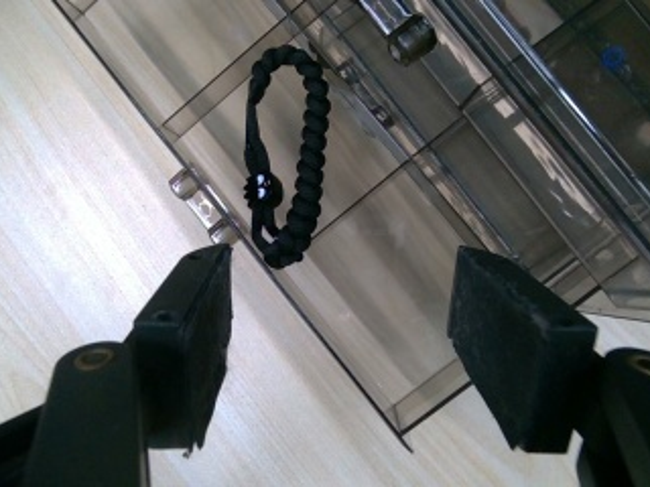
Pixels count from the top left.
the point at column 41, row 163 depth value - 8.5 in
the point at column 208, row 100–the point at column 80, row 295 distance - 4.6 in
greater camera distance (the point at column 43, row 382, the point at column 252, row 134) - the point at column 43, row 382
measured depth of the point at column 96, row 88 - 8.6 in
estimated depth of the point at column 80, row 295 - 8.3 in
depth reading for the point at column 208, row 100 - 8.6 in
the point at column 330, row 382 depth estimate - 8.3 in
